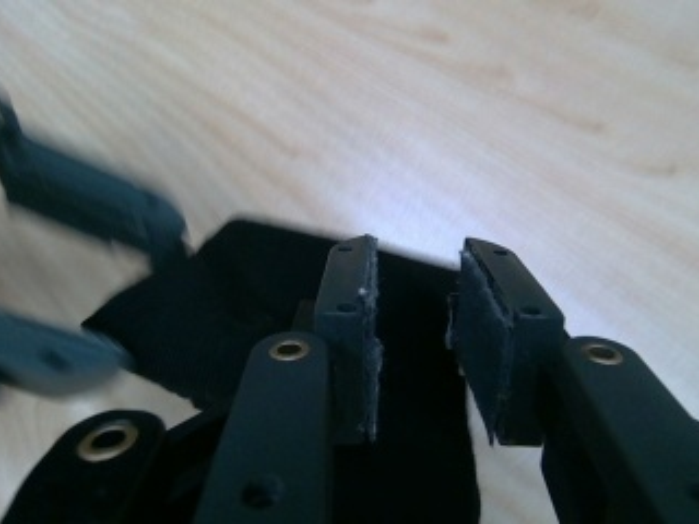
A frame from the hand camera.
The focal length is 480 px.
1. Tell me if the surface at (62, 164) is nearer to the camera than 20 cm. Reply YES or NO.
YES
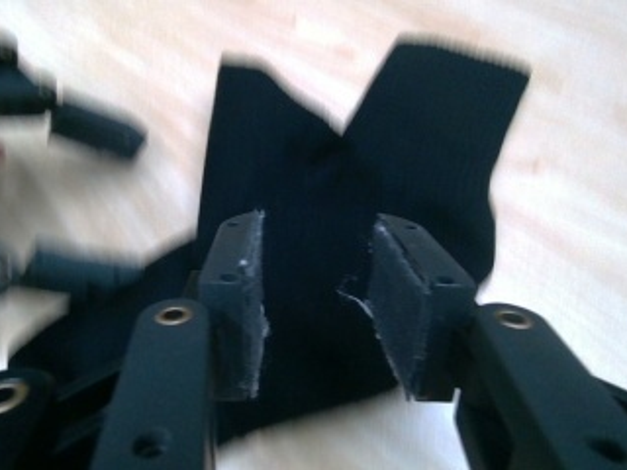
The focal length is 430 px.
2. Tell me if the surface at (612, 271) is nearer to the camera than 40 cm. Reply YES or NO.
YES
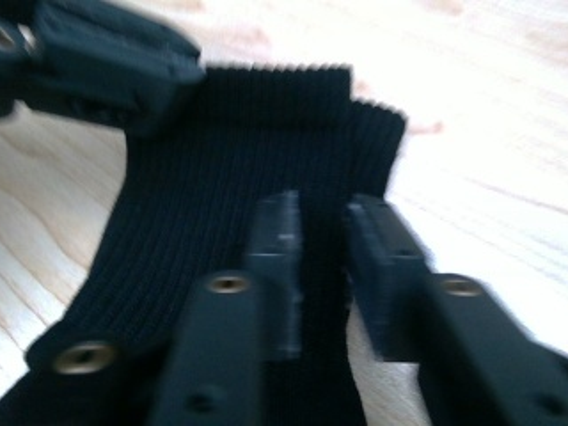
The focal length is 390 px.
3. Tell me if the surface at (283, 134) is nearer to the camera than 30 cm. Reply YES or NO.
YES
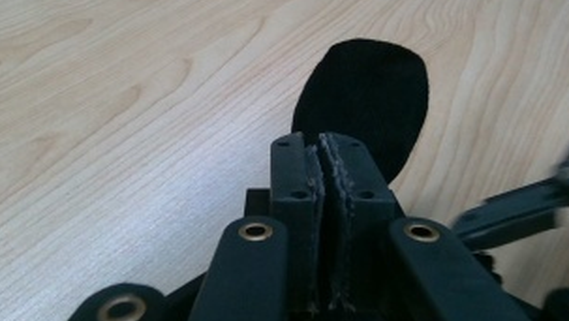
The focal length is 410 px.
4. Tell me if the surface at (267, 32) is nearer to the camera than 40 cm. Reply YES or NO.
YES
